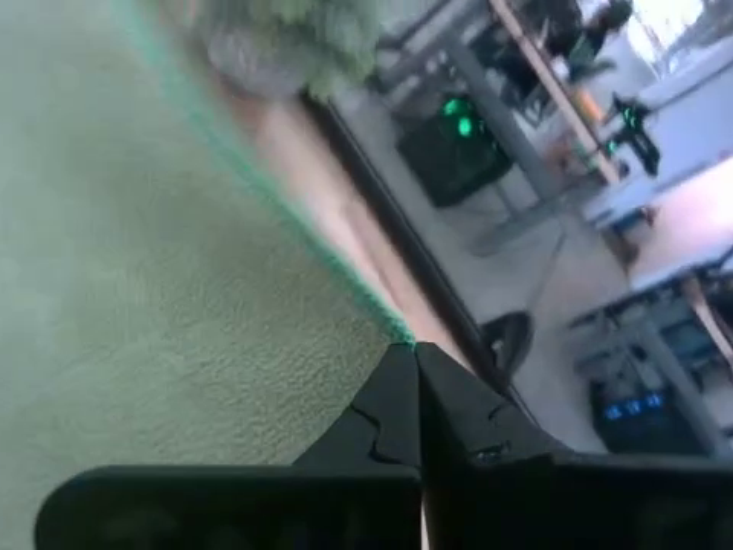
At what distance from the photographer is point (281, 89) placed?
373mm

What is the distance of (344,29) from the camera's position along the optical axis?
12.29 inches

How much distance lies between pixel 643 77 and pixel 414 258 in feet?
11.596

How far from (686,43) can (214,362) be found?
3.838 m

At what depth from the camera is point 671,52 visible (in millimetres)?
3160

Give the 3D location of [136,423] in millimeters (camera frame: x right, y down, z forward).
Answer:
(-95, 62, 202)

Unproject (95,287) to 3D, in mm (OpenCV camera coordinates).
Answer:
(-120, 6, 216)

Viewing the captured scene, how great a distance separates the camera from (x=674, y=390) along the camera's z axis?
296.2 cm

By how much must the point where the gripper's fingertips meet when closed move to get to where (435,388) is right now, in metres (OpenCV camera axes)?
(0.003, -0.001, -0.028)

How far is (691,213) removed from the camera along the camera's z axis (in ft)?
11.650

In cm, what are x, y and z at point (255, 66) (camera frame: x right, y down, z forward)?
(-7.7, -14.4, 34.3)

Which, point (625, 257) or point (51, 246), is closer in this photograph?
point (51, 246)

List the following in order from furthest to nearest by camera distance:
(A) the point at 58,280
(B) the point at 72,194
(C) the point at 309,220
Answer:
(C) the point at 309,220 > (B) the point at 72,194 > (A) the point at 58,280

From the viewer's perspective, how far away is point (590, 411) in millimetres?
3149

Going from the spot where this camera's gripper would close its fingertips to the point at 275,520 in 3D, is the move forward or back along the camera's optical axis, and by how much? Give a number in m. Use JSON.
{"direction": "back", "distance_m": 0.074}

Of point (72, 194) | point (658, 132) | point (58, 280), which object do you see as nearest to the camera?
point (58, 280)

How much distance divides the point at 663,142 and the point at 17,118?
3.977m

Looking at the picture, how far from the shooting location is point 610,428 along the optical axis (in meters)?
3.062

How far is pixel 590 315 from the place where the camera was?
3.729 meters

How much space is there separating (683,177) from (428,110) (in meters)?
1.928

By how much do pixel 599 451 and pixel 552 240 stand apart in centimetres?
172.2

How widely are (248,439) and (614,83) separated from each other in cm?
366.0

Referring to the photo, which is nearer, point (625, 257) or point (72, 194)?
point (72, 194)

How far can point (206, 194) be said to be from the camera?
296 mm

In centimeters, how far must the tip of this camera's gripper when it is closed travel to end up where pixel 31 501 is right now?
14.6

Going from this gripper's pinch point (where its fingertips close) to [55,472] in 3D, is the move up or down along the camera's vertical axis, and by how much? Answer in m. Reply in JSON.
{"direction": "down", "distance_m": 0.051}

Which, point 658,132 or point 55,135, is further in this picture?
point 658,132
